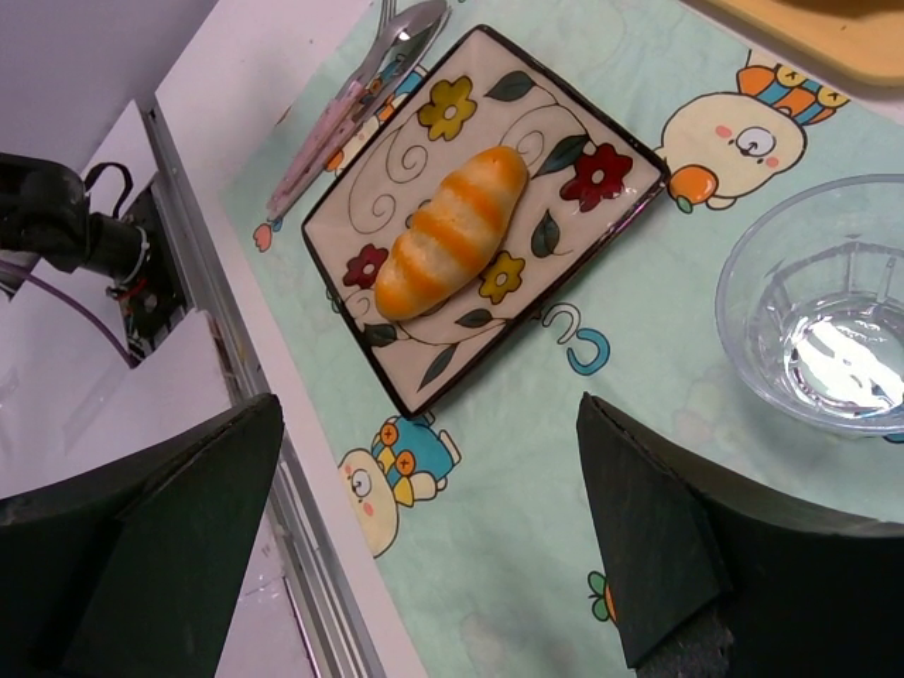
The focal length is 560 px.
Of the two objects, the flowered plate near (x=488, y=95) and the croissant, the one with the shorter real length is the croissant.
If the yellow tray near (x=855, y=36) were picked up and set down at the flowered plate near (x=488, y=95), it would have traveled across the image to the left.
Horizontally in the image, the yellow tray near (x=855, y=36) is, relative to the croissant, to the right.
